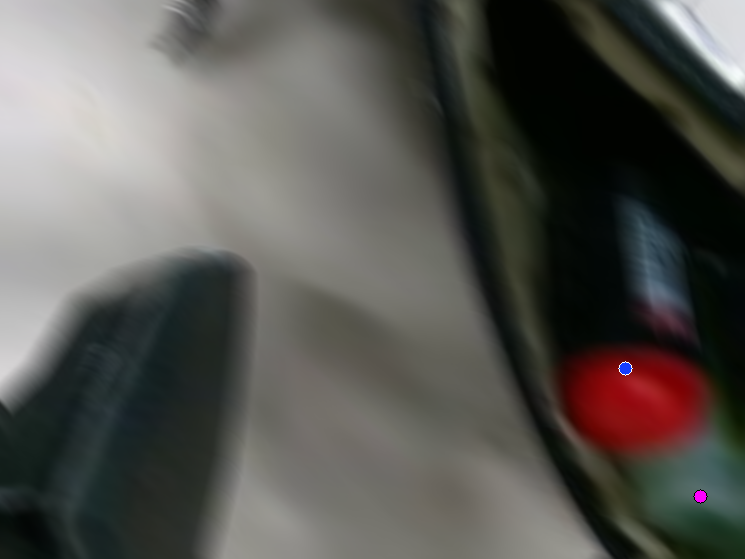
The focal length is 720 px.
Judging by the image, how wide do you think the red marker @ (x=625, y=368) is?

17 mm

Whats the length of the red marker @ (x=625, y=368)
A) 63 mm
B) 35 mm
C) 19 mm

B)

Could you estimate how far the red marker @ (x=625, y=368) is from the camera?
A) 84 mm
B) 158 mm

A)

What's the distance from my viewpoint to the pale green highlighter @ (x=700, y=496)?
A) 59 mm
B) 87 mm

B)

